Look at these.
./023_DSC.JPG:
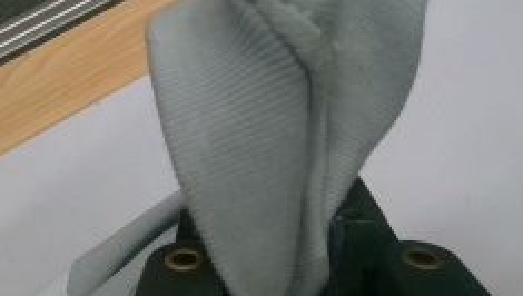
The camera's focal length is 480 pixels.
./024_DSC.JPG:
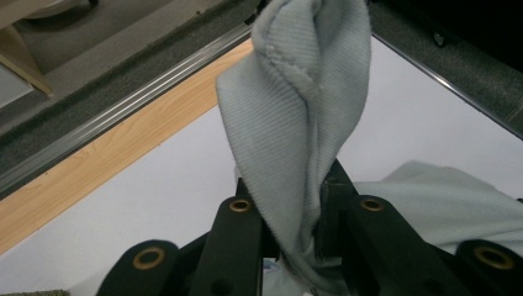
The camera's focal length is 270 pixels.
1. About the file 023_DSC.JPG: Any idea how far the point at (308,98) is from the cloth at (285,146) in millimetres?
8 mm
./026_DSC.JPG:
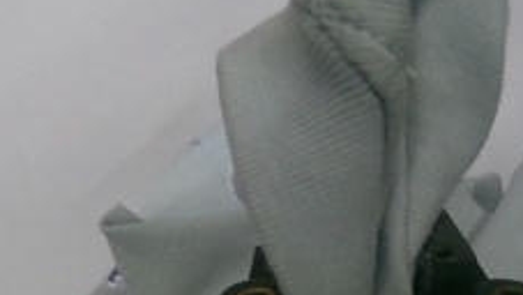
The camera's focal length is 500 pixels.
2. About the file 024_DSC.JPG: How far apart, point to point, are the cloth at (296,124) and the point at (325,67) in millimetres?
20 mm
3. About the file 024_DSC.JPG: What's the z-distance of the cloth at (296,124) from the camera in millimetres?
72 mm
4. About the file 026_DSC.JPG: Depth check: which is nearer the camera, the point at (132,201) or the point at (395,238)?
the point at (395,238)
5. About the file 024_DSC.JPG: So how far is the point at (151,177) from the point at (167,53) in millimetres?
1122 mm
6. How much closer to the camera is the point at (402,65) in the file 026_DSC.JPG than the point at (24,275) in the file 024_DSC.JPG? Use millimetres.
280 mm
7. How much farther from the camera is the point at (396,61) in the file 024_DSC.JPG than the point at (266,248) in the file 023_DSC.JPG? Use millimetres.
365 mm
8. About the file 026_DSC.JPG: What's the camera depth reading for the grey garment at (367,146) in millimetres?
71 mm
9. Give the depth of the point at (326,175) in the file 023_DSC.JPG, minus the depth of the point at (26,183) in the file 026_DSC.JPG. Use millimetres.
-151 mm
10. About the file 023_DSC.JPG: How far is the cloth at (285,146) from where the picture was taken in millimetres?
74 mm
